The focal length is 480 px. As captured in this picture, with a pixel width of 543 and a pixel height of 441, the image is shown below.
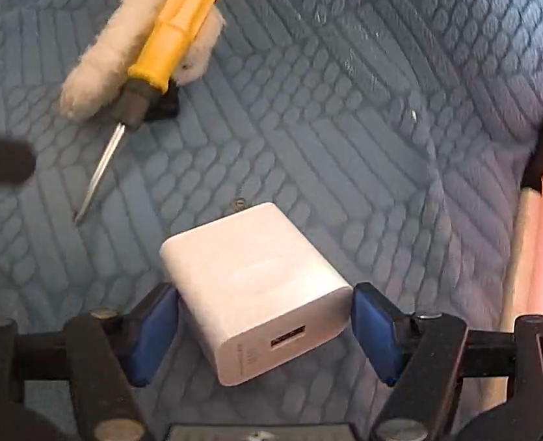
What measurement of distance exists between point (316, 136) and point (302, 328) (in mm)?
127

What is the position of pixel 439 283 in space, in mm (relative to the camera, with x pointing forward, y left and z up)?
(199, -72, -28)

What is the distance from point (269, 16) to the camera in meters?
0.249

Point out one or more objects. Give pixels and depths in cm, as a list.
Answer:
- white USB charger block (254, 288): 12.6 cm
- clip (123, 34): 20.0 cm
- screwdriver (176, 29): 20.1 cm

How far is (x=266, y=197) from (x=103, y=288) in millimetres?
80

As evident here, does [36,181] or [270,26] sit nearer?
[36,181]

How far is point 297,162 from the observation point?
0.225 m

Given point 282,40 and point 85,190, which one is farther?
point 282,40

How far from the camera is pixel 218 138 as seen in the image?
22.6cm

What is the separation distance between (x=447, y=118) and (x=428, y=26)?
0.050 metres

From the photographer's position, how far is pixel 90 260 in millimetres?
188

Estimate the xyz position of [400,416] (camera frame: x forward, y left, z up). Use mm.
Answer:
(64, -18, -28)

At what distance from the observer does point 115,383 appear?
71 mm

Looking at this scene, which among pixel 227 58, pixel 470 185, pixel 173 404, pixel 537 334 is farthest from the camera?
pixel 227 58

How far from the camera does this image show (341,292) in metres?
0.126

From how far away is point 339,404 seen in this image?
0.171m

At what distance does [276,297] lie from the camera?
0.124 meters

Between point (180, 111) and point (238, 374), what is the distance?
0.147m
